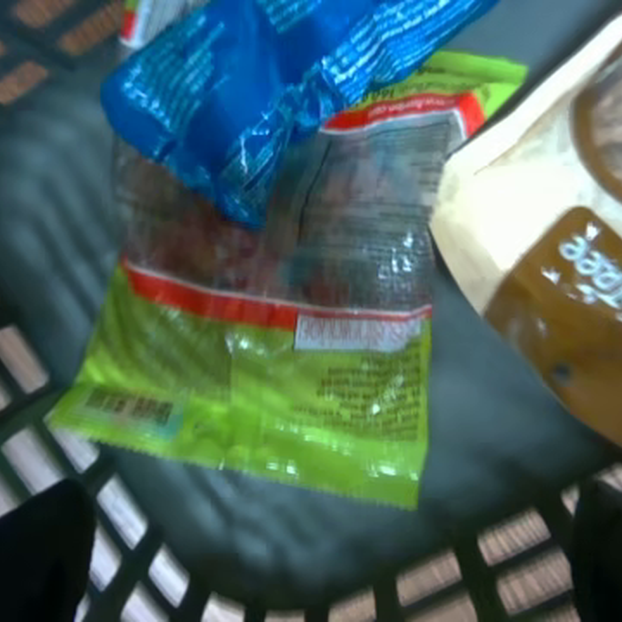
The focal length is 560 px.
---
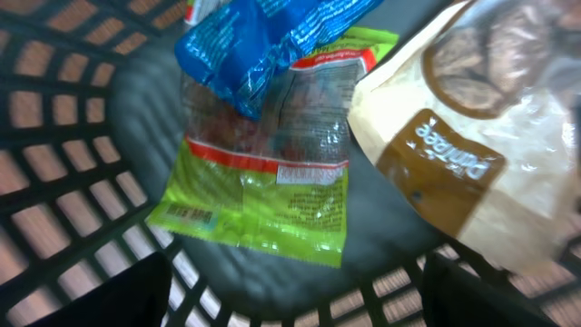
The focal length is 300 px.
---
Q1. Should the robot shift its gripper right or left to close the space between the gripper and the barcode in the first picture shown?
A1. left

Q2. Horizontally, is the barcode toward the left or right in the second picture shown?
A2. left

